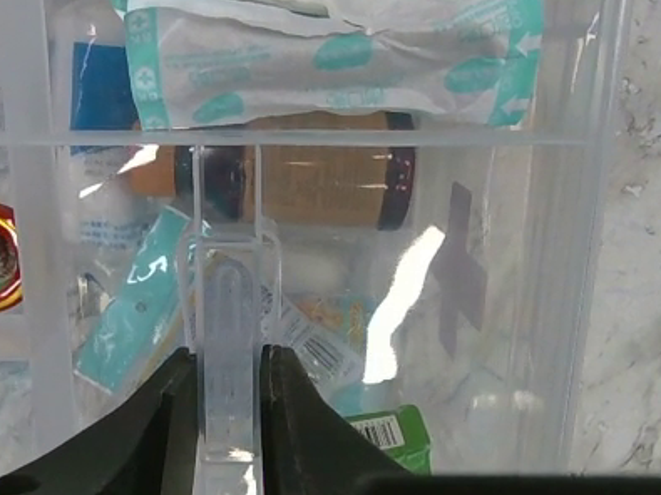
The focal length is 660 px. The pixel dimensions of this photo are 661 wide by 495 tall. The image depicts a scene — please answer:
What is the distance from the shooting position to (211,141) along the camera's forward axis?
146mm

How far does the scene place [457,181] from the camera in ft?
0.90

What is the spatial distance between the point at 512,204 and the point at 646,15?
8.6cm

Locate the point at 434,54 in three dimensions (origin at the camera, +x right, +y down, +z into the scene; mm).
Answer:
(21, -40, 143)

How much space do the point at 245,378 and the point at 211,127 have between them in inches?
2.38

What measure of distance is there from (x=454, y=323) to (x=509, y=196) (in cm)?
5.9

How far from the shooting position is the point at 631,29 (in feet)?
0.88

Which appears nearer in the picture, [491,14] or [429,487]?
[429,487]

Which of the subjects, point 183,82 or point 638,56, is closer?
point 183,82

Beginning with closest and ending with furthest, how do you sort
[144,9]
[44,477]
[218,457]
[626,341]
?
[44,477] → [144,9] → [218,457] → [626,341]

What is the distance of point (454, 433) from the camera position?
30.7 cm

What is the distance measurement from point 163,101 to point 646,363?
0.847 ft

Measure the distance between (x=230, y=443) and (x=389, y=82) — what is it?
0.304 ft

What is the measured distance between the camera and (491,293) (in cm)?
29.2

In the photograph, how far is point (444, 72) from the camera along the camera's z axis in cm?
14.5

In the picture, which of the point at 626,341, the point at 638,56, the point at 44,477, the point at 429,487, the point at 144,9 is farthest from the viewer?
the point at 626,341

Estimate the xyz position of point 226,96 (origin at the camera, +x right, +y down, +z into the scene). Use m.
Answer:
(-0.023, -0.033, 0.142)

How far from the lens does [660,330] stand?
304mm

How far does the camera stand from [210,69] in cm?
13.8

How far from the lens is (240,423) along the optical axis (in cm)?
15.9

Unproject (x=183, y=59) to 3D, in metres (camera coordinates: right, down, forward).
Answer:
(-0.031, -0.039, 0.137)

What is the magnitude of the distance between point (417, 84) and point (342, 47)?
18 mm
